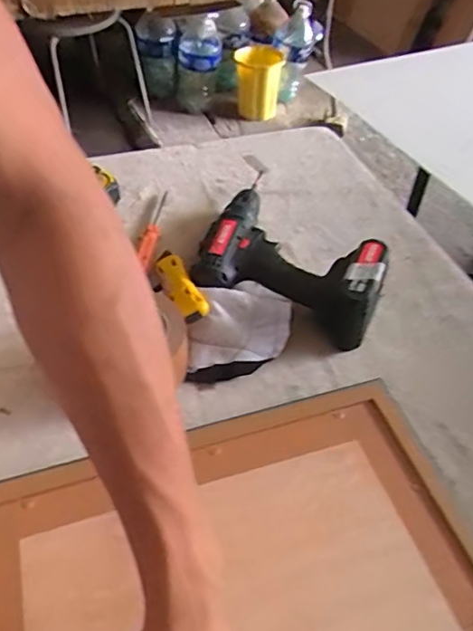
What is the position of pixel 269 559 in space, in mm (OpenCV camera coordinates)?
(25, 182, 402)

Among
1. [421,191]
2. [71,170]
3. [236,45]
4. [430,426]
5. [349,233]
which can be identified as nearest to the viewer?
[71,170]

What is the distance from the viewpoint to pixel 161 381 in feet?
0.907

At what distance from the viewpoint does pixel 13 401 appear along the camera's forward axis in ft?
1.652

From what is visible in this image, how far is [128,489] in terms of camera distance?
276 mm

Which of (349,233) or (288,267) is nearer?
(288,267)

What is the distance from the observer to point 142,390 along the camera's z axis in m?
0.266

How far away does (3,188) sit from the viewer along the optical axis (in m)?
0.231

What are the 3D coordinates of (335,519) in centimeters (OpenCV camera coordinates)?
(7.8, 16.0, 42.4)

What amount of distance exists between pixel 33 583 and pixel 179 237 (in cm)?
41.3

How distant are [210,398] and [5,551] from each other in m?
0.207

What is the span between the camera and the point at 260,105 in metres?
2.432

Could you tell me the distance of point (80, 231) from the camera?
248 mm

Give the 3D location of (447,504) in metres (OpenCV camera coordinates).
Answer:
(0.171, 0.153, 0.437)

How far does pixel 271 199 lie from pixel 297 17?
220.8cm

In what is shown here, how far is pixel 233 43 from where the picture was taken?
2.491 m

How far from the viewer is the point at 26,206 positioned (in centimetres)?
23.7

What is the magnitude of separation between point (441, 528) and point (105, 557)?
0.260 metres

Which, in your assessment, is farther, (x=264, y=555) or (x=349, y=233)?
(x=349, y=233)

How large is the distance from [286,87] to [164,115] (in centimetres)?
63.6

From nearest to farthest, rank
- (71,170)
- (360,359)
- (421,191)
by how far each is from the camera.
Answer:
1. (71,170)
2. (360,359)
3. (421,191)

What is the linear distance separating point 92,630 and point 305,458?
0.667 feet

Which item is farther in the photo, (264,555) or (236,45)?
(236,45)
